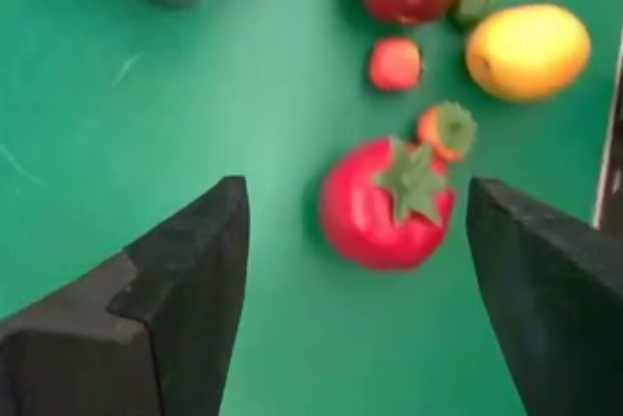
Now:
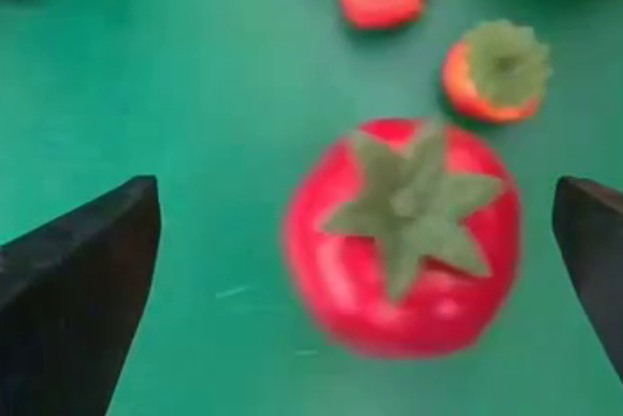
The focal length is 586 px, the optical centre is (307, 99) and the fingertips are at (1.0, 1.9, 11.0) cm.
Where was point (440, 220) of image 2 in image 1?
[422, 193]
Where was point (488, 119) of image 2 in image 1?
[439, 155]
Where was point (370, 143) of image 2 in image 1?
[398, 144]
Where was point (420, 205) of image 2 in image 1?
[414, 183]
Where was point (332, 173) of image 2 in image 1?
[371, 155]
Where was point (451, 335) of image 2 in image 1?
[413, 255]
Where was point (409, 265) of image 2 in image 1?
[404, 211]
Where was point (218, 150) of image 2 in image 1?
[272, 136]
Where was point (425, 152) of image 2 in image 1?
[421, 157]
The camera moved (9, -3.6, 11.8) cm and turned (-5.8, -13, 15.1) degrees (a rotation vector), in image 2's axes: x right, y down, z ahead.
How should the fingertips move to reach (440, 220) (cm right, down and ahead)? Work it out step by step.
Same point in image 1: (422, 193)
Lens distortion: small
Corrected for the turn = (422, 193) rotated by (5.8, 13, -15.1) degrees = (581, 85)
Shift in x = 581 − 440 = 141 px
Pixels from centre = 581 − 307 = 274 px
Depth = (focal length × move right − pixels from centre × move ahead) / shift = (586 × 9 − 274 × 11.8) / 141 = (5274 − 3233.2) / 141 = 2040.8 / 141 = 14.5 cm
Right of the camera = (x − centre x) × depth / focal length = (440 − 307) × 14.5 / 586 = 3.3 cm
Down from the camera = (y − centre y) × depth / focal length = (220 − 99) × 14.5 / 586 = 3.0 cm
Offset = (right, down, depth) − fingertips = (3.3, 3.0, 14.5) − (1.0, 1.9, 11.0) = (2.3, 1.1, 3.5) cm
Between the fingers? no
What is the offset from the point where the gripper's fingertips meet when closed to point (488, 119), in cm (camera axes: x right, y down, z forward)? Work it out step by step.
Same point in image 1: (439, 155)
Lens distortion: small
Corrected for the turn = (439, 155) rotated by (5.8, 13, -15.1) degrees = (590, 40)
Shift in x = 590 − 488 = 102 px
Pixels from centre = 590 − 307 = 283 px
Depth = (focal length × move right − pixels from centre × move ahead) / shift = (586 × 9 − 283 × 11.8) / 102 = (5274 − 3339.4) / 102 = 1934.6 / 102 = 19.0 cm
Right of the camera = (x − centre x) × depth / focal length = (488 − 307) × 19.0 / 586 = 5.9 cm
Down from the camera = (y − centre y) × depth / focal length = (119 − 99) × 19.0 / 586 = 0.6 cm
Offset = (right, down, depth) − fingertips = (5.9, 0.6, 19.0) − (1.0, 1.9, 11.0) = (4.9, -1.3, 8.0) cm
Between the fingers? no
